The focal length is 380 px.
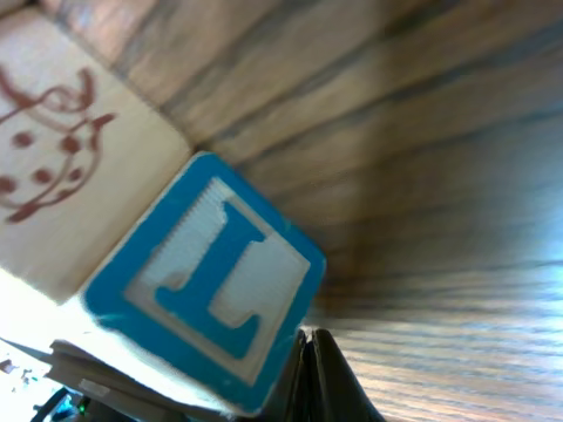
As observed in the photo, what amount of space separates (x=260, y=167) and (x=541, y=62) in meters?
0.039

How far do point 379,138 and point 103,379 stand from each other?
11.52 inches

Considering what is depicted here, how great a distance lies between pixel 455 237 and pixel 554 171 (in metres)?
0.017

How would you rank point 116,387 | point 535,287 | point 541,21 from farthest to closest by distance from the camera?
point 116,387, point 535,287, point 541,21

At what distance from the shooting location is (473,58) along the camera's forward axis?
36mm

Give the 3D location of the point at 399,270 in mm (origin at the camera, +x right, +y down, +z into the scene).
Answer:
(21, 11, 68)

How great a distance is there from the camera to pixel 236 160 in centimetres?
6.2

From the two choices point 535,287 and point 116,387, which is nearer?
point 535,287

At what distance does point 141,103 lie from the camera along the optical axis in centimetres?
5.8

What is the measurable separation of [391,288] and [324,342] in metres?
0.019

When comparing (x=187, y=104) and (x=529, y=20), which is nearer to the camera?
(x=529, y=20)

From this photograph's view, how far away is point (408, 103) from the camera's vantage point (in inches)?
1.69

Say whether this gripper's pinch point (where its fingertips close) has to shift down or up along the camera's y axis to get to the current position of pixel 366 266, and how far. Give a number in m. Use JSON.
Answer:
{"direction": "up", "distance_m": 0.024}

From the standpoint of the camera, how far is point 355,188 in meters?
0.057

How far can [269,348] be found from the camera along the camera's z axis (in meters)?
0.063

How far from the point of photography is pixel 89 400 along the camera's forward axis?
11.04 inches

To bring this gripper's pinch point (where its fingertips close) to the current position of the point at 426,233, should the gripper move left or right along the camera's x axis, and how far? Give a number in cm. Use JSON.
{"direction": "right", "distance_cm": 1.6}

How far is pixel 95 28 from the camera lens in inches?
2.05

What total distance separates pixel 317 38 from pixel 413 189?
2.4 centimetres

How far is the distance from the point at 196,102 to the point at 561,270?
5.7 cm

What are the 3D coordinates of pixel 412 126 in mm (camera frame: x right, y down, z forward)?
(16, -10, 45)

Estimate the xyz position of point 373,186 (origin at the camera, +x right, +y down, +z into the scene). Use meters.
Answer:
(0.014, -0.004, 0.055)

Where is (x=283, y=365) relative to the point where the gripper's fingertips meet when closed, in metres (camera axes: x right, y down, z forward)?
(-0.006, -0.006, -0.025)

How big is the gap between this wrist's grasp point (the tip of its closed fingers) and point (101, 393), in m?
0.235

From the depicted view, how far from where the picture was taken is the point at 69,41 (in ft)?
0.181

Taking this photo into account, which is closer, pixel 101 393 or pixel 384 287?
pixel 384 287

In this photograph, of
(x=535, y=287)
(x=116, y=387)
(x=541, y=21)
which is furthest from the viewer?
(x=116, y=387)
